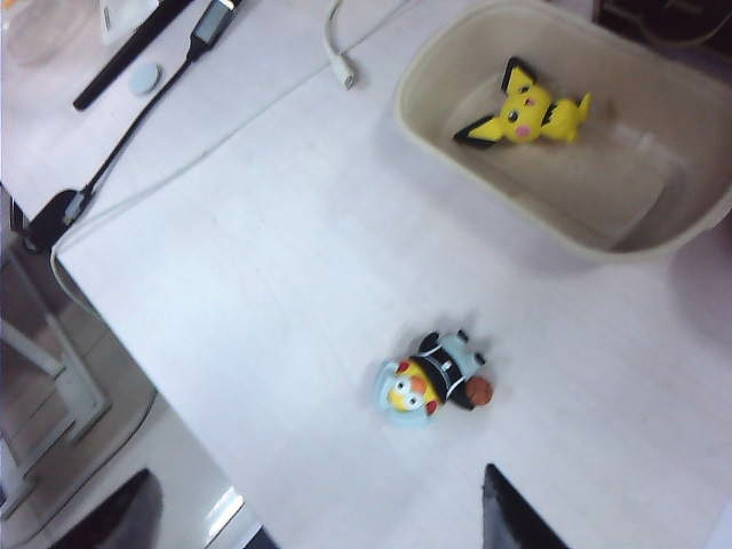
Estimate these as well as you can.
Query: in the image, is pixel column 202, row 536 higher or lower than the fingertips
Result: Lower
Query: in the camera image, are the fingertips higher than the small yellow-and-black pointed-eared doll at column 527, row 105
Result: No
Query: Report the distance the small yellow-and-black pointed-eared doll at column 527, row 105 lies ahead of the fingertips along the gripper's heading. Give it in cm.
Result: 25.6 cm
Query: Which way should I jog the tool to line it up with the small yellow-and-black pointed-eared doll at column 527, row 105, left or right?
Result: Right
